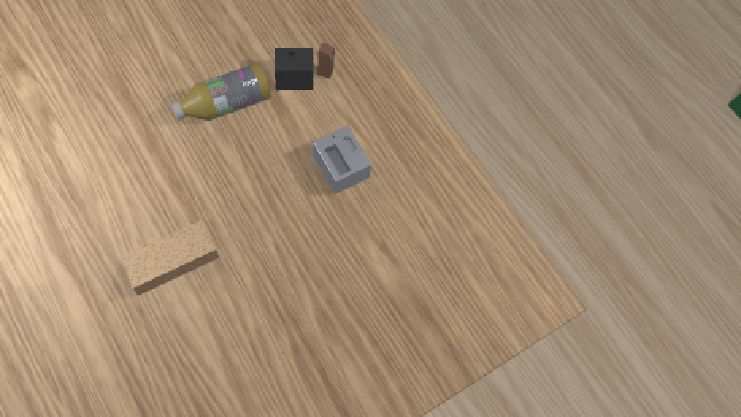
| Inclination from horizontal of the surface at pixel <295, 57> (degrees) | 2° |
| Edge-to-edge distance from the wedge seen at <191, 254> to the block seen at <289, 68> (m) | 0.268 m |
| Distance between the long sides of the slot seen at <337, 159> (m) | 0.021 m |
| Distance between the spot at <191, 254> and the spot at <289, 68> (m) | 0.350 m |
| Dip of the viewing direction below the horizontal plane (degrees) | 68° |
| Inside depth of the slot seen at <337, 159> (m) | 0.020 m |
